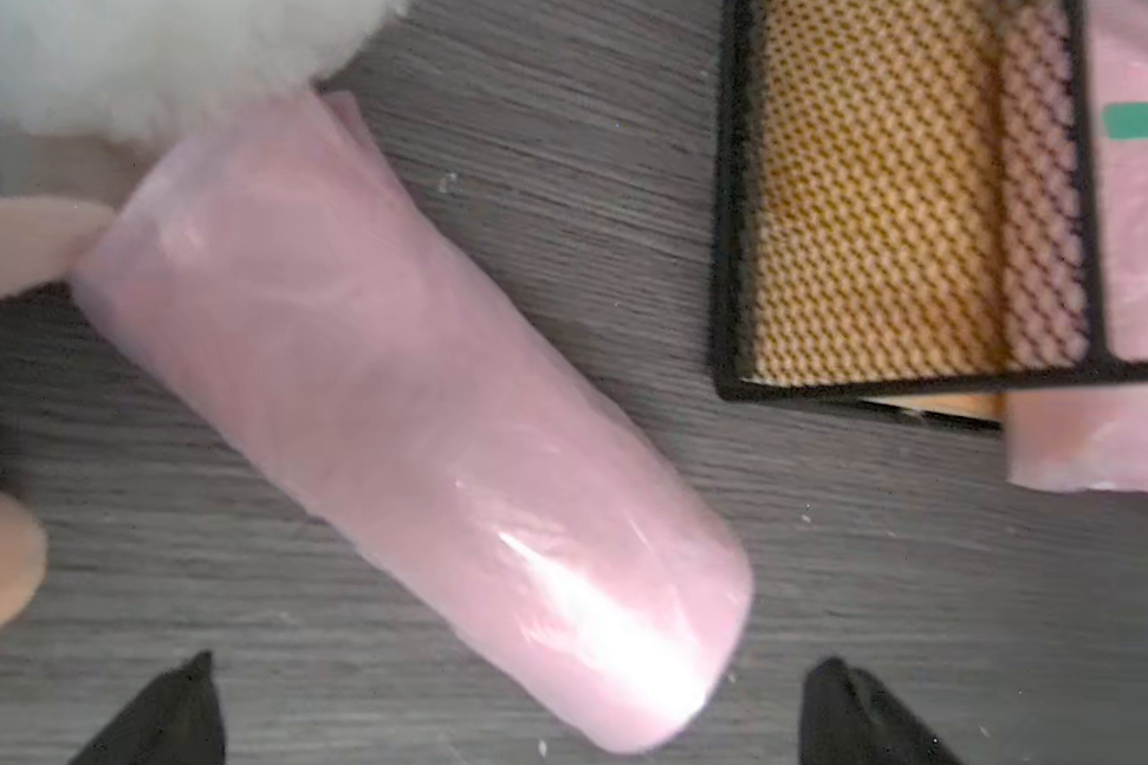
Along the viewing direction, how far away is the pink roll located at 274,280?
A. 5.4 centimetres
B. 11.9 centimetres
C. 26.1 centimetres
B

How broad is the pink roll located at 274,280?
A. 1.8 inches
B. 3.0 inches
A

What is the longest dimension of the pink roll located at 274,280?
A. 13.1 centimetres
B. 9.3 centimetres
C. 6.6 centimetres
A

